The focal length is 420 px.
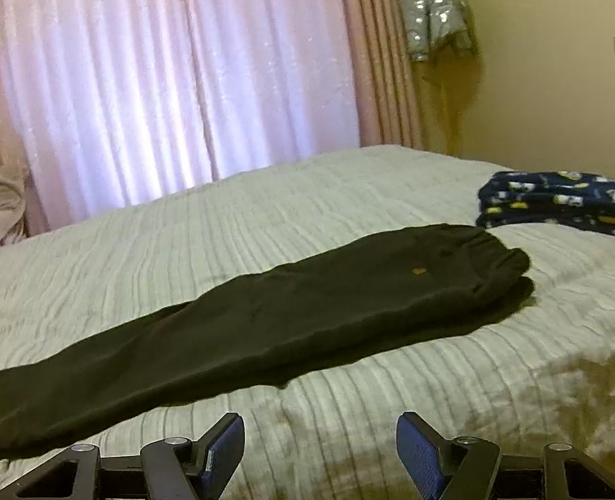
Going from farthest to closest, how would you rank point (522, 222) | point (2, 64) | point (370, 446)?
point (2, 64), point (522, 222), point (370, 446)

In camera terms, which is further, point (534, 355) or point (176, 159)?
point (176, 159)

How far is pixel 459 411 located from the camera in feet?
0.905

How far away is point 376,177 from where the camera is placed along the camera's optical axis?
3.667 feet

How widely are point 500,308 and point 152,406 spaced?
1.134 feet

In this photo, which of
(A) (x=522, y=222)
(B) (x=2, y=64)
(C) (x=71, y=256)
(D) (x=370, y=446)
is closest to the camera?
(D) (x=370, y=446)

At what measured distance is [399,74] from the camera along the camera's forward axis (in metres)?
1.815

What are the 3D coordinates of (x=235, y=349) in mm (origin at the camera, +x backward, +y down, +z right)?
(-384, 93, -68)

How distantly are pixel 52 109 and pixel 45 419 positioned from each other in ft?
5.466

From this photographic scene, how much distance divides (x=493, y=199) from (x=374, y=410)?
506 mm

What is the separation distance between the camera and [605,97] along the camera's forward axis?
1.179 metres

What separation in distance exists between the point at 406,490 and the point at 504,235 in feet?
1.433

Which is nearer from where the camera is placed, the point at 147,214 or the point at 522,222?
the point at 522,222

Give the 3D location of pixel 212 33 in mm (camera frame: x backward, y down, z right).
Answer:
(-1655, -973, -414)

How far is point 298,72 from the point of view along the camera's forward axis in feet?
5.806

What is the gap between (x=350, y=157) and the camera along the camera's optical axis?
1.451m

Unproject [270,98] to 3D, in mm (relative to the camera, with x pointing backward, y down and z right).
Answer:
(-1770, -674, -162)

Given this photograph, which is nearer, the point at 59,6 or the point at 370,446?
the point at 370,446

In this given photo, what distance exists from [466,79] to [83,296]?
1.854 meters

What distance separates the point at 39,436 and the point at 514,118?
189.4cm

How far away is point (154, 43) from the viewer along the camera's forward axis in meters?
1.599

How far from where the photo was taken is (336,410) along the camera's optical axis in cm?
29.0

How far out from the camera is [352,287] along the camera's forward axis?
45.9 centimetres
